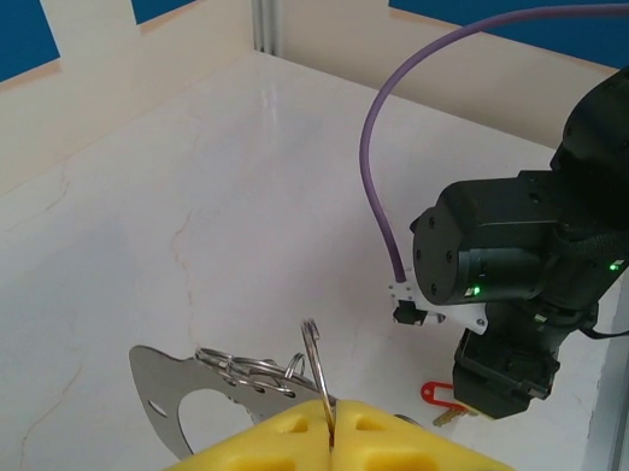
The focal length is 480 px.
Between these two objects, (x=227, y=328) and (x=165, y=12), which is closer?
(x=227, y=328)

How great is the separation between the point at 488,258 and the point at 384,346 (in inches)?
9.67

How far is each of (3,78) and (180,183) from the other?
0.742 feet

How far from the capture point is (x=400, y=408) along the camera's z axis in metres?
0.420

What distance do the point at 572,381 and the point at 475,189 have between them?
30.2 cm

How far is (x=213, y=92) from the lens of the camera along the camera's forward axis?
2.642ft

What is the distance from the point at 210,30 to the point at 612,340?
741 mm

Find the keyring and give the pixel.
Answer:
(315, 353)

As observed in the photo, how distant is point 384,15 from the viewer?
77.8 cm

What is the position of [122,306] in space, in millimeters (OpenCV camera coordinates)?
(-198, 74, 491)

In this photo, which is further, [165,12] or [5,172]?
[165,12]

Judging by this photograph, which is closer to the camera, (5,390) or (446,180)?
(5,390)

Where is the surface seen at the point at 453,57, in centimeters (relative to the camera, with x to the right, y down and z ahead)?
(22.1, -28.2, 75.2)

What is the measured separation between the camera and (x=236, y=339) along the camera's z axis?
0.467 m

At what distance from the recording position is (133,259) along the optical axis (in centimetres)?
53.7

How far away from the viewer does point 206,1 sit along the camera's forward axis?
77.4 centimetres

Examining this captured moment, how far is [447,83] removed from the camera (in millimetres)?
784

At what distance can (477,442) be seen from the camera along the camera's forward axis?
1.319 ft
